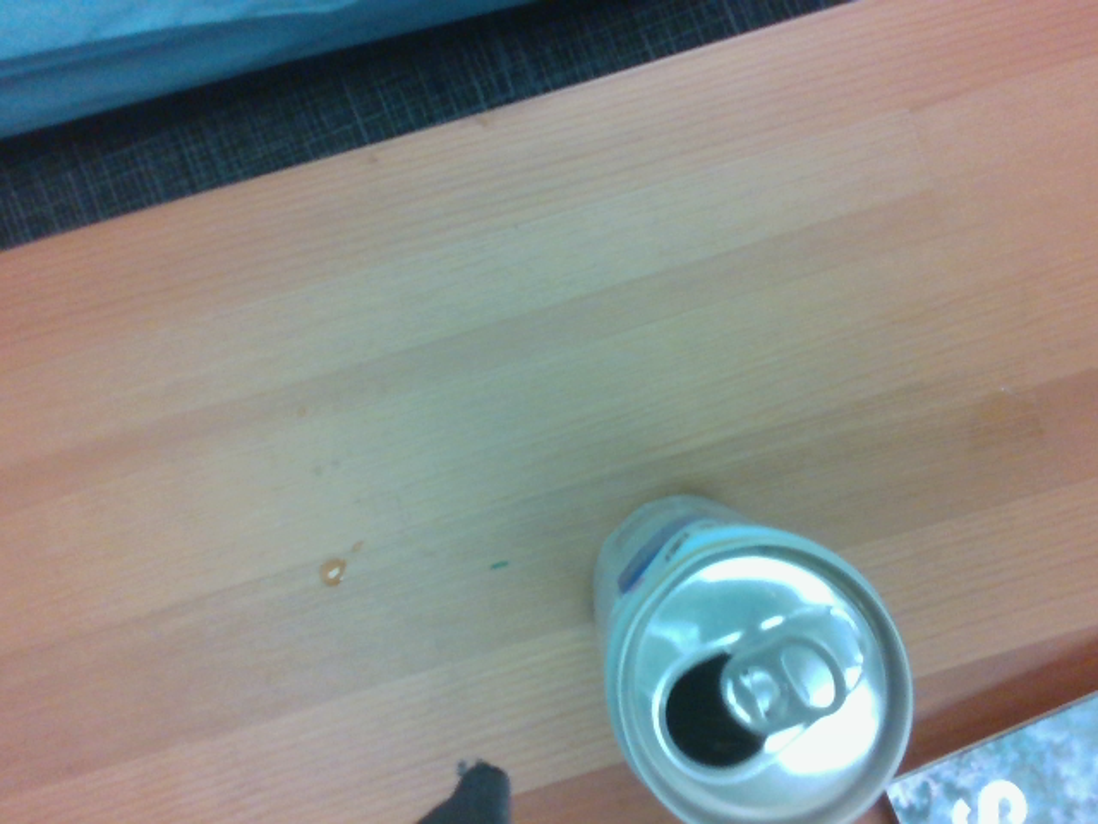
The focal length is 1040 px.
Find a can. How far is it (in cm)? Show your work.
Position in the image: (760, 690)
Edges: (604, 660), (906, 660)
Span in the image = 906 - 604 = 302 px
Real span: about 5.5 cm
Depth = focal length * real span / span in the image = 1040 * 5.5 / 302 = 18.9 cm
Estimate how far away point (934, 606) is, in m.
0.31
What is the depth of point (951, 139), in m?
0.33
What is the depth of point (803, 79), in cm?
32.9
